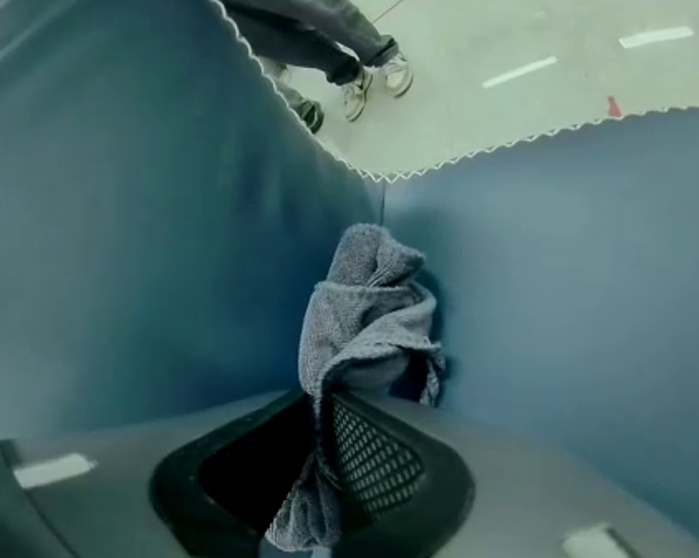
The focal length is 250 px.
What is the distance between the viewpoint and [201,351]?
0.310ft

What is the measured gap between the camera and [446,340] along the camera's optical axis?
0.122 metres

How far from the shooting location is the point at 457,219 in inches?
5.17

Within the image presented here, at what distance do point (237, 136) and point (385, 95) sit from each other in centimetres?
101.4

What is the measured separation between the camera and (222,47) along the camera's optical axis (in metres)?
0.081

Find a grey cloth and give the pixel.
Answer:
(360, 307)

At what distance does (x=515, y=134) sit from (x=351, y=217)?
1.956 ft

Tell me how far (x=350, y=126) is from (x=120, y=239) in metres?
1.119

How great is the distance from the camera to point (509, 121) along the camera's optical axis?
50.1cm

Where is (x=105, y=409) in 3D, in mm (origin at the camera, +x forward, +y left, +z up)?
(83, 117, -66)

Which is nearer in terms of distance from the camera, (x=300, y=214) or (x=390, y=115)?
(x=300, y=214)

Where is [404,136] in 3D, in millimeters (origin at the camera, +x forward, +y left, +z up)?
(739, -185, 455)

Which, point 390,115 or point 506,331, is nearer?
point 506,331

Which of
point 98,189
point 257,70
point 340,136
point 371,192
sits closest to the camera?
point 98,189

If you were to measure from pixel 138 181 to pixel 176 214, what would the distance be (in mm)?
21

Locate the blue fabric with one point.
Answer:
(625, 300)

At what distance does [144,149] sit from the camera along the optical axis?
0.246 feet

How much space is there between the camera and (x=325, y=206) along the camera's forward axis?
0.139m

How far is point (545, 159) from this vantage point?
0.102 meters
